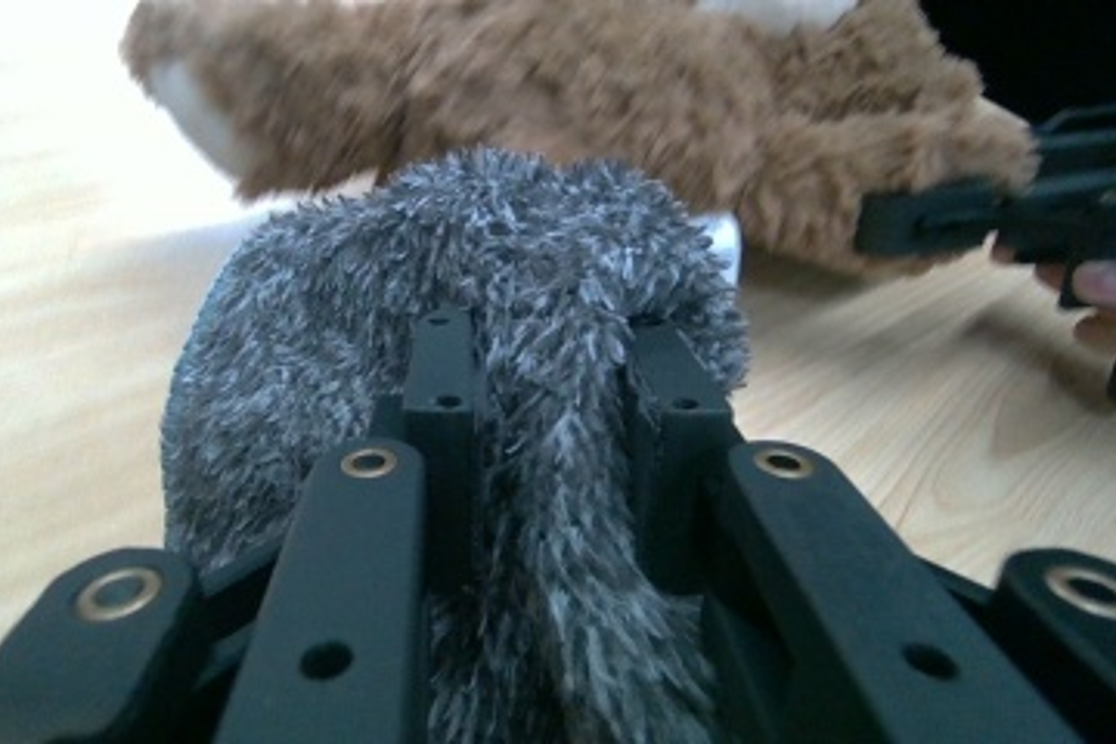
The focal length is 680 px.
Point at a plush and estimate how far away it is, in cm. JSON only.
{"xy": [788, 106], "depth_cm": 25.9}
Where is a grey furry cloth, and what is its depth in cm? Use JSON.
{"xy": [565, 252], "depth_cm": 10.7}
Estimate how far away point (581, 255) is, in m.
0.106
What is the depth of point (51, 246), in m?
0.268
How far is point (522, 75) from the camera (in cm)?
22.5
